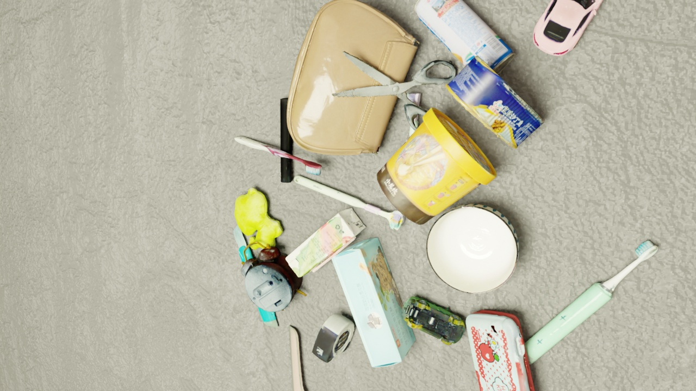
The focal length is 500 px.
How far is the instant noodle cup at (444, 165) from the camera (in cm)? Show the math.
Edge pixels: (394, 206), (469, 136)
Physical size across the view ≈ 13.3 cm
Apparent size = √((469 − 394)² + (206 − 136)²) = 103 px
Distance = focal length × physical size / apparent size = 500 × 13.3 / 103 = 64.6 cm
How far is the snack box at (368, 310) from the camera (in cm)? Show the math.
Edge pixels: (353, 244), (398, 363)
Physical size across the view ≈ 18.7 cm
Apparent size = √((398 − 353)² + (363 − 244)²) = 127 px
Distance = focal length × physical size / apparent size = 500 × 18.7 / 127 = 73.6 cm
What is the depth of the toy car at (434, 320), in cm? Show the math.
Edge pixels: (404, 305), (463, 334)
Physical size across the view ≈ 9.5 cm
Apparent size = √((463 − 404)² + (334 − 305)²) = 66 px
Distance = focal length × physical size / apparent size = 500 × 9.5 / 66 = 72.0 cm
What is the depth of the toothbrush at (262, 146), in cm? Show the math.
Edge pixels: (234, 139), (320, 171)
Physical size across the view ≈ 14.2 cm
Apparent size = √((320 − 234)² + (171 − 139)²) = 92 px
Distance = focal length × physical size / apparent size = 500 × 14.2 / 92 = 77.2 cm
